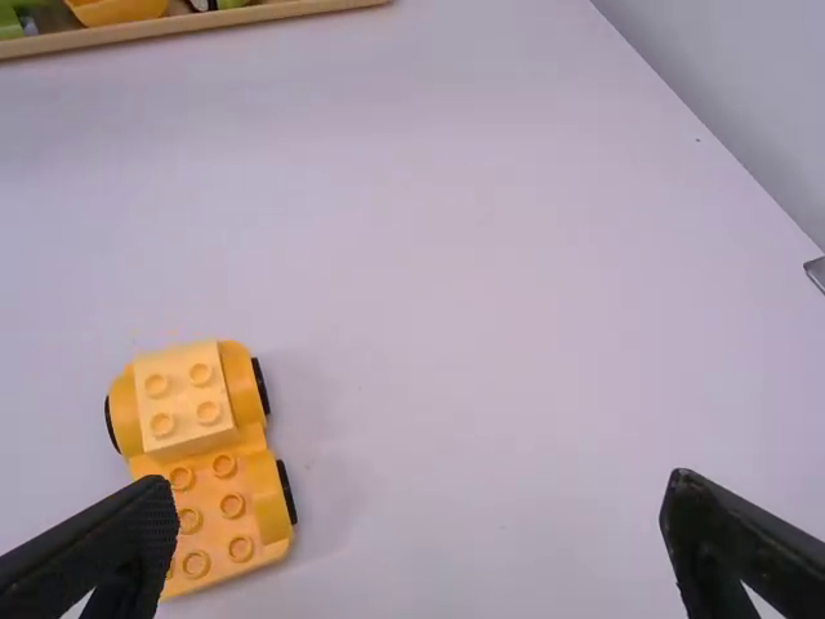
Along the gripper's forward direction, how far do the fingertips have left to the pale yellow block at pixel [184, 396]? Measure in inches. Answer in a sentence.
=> The forward offset of the pale yellow block at pixel [184, 396] from the gripper's fingertips along the gripper's axis is 3.5 in.
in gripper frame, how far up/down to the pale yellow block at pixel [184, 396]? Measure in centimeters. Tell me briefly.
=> Shift 3.8 cm down.
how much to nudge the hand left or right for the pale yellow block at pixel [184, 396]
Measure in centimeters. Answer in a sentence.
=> Compared with the fingertips, the pale yellow block at pixel [184, 396] sits off to the side by 8.8 cm to the left.
